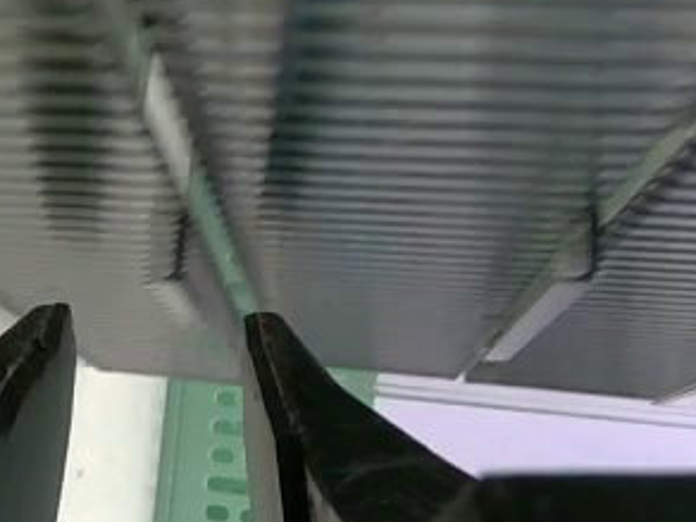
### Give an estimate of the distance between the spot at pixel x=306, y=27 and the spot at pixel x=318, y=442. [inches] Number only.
1.5

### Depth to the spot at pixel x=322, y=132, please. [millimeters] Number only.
105

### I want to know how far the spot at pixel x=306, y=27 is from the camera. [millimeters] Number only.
83

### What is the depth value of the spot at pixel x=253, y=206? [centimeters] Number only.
13.1

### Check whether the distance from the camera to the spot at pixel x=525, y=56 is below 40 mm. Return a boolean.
False

